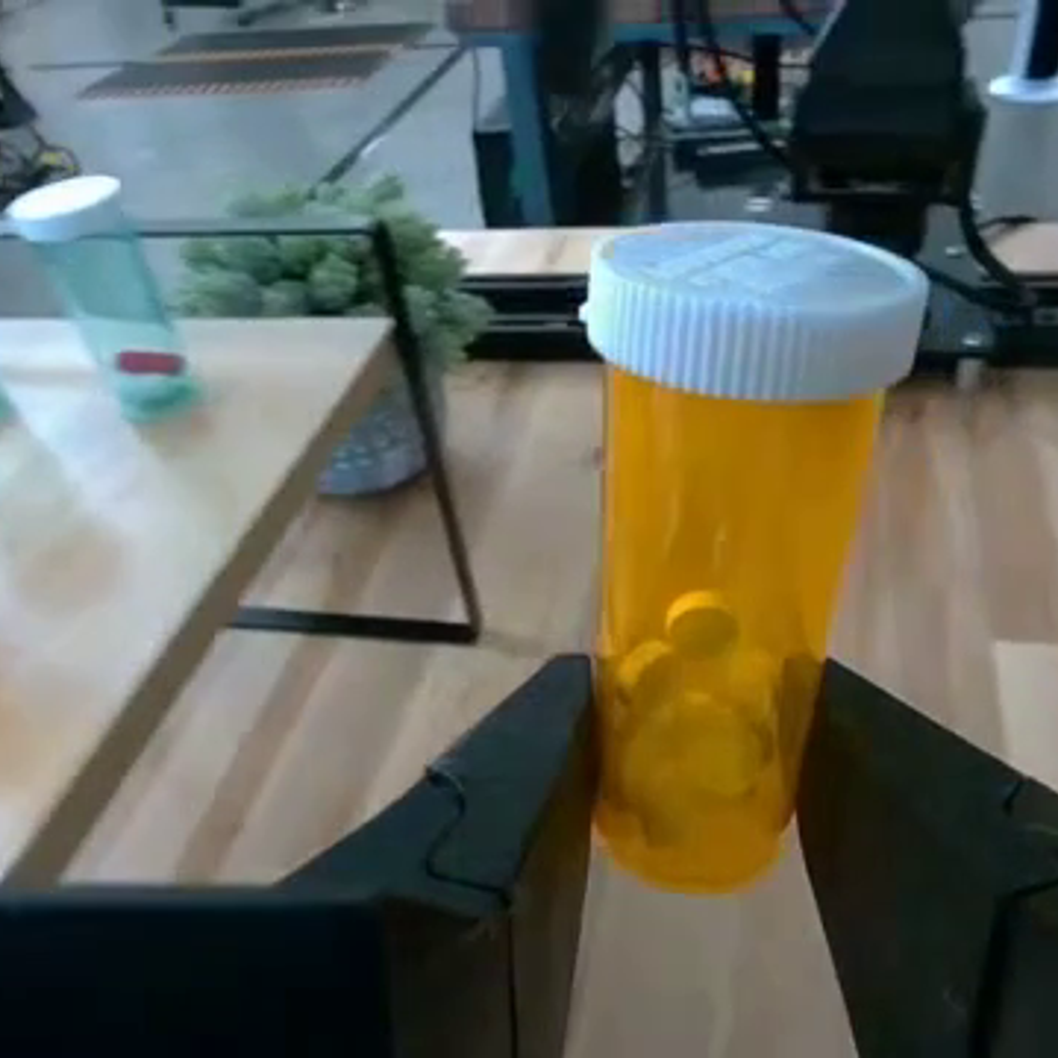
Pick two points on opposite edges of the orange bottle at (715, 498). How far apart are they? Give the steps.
Physical size ≈ 6.5 cm
Edges: (639, 877), (770, 225)
Apparent size = √((770 - 639)² + (877 - 225)²) = 665 px
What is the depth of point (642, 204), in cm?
244.5
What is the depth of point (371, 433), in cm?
45.0
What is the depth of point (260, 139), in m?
3.567
